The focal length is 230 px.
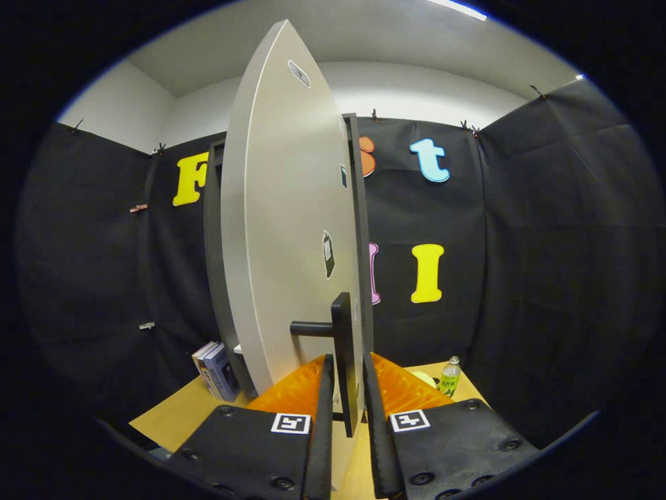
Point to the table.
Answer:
(175,417)

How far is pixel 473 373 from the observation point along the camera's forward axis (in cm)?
86.4

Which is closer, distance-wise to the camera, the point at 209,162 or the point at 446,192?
the point at 209,162

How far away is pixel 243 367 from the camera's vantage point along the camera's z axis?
0.520m

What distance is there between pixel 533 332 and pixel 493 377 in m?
0.363

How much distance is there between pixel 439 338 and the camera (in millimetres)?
935

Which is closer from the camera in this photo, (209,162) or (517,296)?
(209,162)

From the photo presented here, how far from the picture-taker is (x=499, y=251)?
856 mm

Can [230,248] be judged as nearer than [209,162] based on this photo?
Yes

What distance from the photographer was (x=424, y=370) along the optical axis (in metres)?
0.708

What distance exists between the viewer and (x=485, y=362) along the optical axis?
0.812 m

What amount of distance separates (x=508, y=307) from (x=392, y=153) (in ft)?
3.186

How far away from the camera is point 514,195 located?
2.455 ft

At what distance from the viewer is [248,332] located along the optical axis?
4.21 inches

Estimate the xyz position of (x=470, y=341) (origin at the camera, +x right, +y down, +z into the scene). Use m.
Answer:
(0.704, 0.535, 0.925)

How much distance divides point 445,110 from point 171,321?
6.595 feet

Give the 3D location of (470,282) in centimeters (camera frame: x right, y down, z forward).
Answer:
(65.4, 17.5, 93.2)

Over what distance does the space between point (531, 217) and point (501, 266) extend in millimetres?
305
